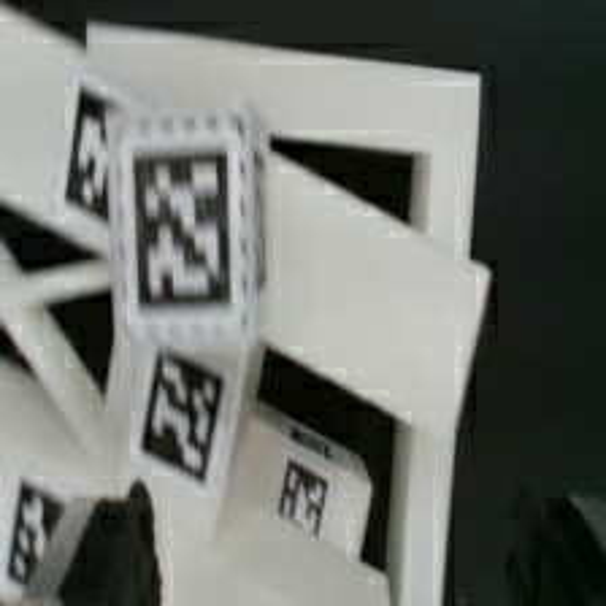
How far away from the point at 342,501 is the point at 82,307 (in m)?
0.141

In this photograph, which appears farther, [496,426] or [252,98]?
[496,426]

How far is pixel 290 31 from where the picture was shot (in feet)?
0.688

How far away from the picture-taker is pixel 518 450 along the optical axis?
0.232 metres

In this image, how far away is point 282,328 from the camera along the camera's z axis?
0.155 metres

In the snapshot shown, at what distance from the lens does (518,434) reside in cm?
23.2

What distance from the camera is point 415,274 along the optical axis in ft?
0.497

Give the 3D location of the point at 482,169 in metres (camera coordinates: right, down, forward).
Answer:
(0.089, -0.037, 0.218)

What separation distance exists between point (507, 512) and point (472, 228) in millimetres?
91

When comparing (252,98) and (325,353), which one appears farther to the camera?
(252,98)

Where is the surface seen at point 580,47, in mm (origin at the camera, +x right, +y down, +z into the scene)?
(137, -71, 215)

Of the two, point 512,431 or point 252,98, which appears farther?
point 512,431

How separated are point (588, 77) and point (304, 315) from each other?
0.557 ft

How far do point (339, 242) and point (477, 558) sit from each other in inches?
5.91

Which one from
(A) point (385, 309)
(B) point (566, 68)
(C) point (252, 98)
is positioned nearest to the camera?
(A) point (385, 309)

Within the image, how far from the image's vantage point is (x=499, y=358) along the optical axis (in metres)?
0.227

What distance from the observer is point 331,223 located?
0.151m

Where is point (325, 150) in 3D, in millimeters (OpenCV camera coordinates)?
(9, -41, 211)

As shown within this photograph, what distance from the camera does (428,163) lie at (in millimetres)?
190

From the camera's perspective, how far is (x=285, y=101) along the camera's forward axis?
186mm

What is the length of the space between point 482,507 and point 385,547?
0.054 metres

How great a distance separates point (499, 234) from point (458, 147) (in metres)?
0.050

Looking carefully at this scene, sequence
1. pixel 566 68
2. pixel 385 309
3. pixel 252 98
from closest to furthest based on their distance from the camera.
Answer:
1. pixel 385 309
2. pixel 252 98
3. pixel 566 68
